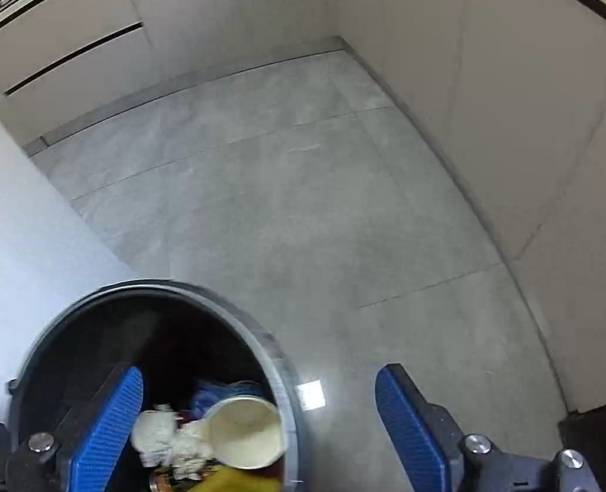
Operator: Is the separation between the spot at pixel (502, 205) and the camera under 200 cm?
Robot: Yes.
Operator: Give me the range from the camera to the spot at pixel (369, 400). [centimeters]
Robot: Around 82.5 cm.
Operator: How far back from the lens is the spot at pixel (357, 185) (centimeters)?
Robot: Around 119.0 cm.
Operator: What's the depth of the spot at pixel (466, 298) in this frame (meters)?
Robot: Around 0.944 m.
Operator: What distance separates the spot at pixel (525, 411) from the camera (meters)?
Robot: Around 0.752 m.
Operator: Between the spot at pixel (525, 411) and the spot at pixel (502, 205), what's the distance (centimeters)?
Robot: Around 55.0 cm.
